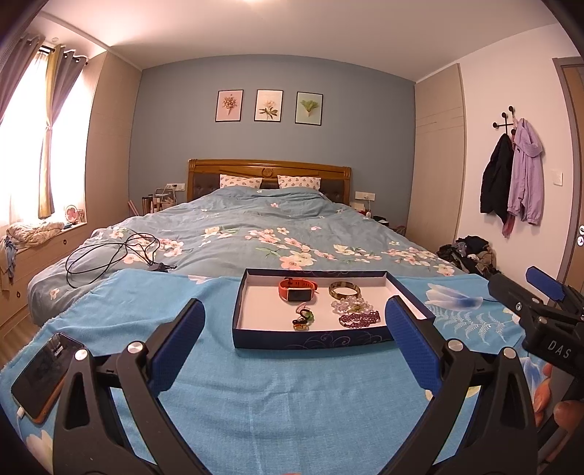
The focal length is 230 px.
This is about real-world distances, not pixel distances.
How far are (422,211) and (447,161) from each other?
0.687 metres

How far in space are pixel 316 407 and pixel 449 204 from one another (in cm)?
228.1

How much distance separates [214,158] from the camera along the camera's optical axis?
2.282 meters

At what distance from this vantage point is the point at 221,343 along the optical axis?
0.254m

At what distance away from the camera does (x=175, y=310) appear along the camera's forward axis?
0.976ft

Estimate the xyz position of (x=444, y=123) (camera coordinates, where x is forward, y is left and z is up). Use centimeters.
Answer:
(176.4, -157.6, 118.2)

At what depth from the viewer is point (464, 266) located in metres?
1.305

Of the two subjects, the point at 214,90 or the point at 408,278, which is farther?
the point at 214,90

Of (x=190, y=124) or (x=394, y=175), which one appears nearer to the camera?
(x=190, y=124)

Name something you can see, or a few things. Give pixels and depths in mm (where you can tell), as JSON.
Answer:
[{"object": "black cable", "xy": [113, 252]}, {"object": "shallow dark-blue tray", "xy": [314, 339], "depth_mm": 258}, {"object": "purple bead bracelet", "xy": [360, 318]}, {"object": "orange watch", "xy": [297, 290], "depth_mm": 368}, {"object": "phone", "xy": [40, 376]}, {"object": "gold bangle", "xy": [344, 290]}]

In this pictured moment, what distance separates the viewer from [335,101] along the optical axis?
2.201 meters

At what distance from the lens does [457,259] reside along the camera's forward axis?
1.402 metres

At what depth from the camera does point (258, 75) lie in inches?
81.13

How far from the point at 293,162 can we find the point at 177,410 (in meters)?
2.363

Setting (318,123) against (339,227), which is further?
(318,123)

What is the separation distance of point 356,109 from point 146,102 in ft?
8.514

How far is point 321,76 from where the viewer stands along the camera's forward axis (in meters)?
2.109

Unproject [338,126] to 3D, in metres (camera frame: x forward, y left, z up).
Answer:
(2.284, -0.492, 1.215)
